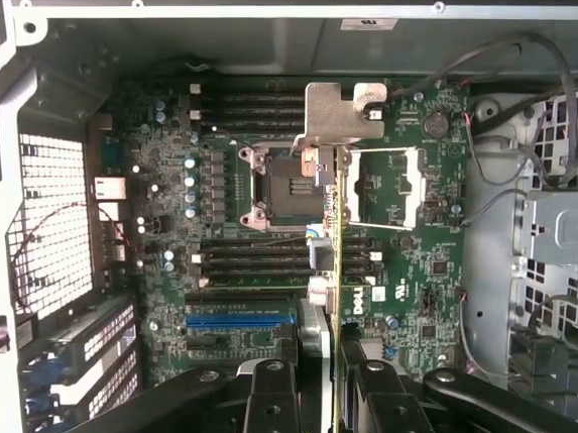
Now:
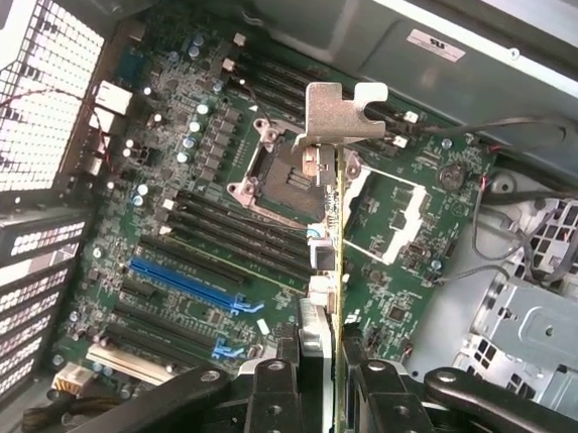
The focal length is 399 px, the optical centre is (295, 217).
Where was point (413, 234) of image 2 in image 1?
[422, 193]
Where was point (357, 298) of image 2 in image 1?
[397, 269]
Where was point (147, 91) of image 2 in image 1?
[136, 169]
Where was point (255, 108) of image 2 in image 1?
[234, 141]
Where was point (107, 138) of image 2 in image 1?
[120, 225]
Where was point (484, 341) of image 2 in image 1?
[530, 260]
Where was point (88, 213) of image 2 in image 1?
[131, 295]
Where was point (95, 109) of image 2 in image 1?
[99, 205]
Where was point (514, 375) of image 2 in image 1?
[571, 280]
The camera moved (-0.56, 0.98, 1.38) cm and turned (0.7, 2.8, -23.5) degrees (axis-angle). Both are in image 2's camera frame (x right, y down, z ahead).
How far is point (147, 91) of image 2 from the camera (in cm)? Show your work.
Same point in image 1: (136, 169)
Lens distortion: small
Without the rotation = (136, 169) rotated by (-0.7, -2.8, 23.5) degrees = (146, 109)
Shift in y = 109 - 91 = 18 px
Pixels from centre = 109 - 217 = -108 px
Depth = (focal length * move down - pixels from centre * move ahead) / shift = (399 * 0.98 - (-108) * 1.38) / 18 = (391.02 - (-149.04)) / 18 = 540.06 / 18 = 30.0 cm
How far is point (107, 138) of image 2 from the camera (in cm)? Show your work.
Same point in image 1: (120, 225)
Lens distortion: small
Without the rotation = (120, 225) rotated by (-0.7, -2.8, 23.5) degrees = (108, 154)
Shift in y = 154 - 138 = 16 px
Pixels from centre = 154 - 217 = -63 px
Depth = (focal length * move down - pixels from centre * move ahead) / shift = (399 * 0.98 - (-63) * 1.38) / 16 = (391.02 - (-86.94)) / 16 = 477.96 / 16 = 29.9 cm
